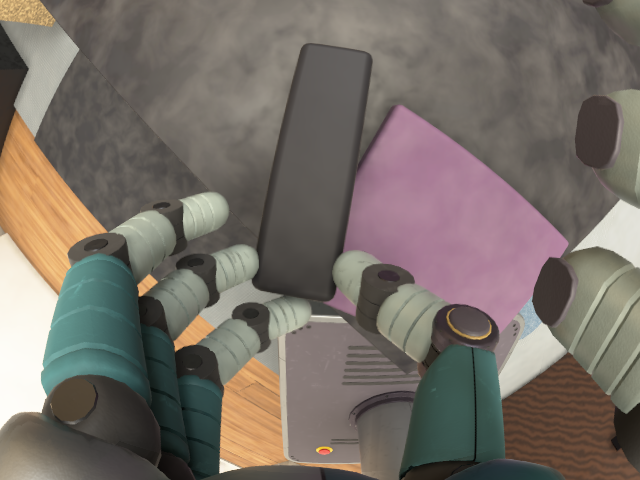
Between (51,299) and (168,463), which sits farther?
(51,299)

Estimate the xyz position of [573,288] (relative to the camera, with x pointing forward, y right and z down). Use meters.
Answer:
(0.046, 0.053, 0.010)

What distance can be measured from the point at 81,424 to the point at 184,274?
0.123m

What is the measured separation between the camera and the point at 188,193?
685 millimetres

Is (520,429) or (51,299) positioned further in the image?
(520,429)

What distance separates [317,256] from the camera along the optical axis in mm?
196

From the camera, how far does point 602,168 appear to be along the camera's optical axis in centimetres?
3.8

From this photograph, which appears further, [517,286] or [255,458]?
[255,458]

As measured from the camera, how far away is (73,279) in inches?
3.02

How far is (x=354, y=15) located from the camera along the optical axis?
8.07 inches

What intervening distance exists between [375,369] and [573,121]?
54.4 cm

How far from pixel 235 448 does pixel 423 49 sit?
5.705ft

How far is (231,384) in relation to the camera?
102.2 cm

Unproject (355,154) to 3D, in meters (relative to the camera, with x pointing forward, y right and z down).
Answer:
(0.200, 0.025, -0.060)

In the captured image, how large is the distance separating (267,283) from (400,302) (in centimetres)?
9.1

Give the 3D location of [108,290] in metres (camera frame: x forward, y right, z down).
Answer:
(0.076, -0.067, 0.016)

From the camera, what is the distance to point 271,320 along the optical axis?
0.189 metres

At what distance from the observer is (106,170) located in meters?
0.653

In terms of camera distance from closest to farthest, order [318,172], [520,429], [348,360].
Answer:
[318,172] → [348,360] → [520,429]

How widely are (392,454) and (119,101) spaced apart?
3.345 feet

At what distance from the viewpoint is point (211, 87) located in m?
0.231

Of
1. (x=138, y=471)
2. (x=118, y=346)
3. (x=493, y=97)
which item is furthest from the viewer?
(x=493, y=97)

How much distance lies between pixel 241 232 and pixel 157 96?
0.512m
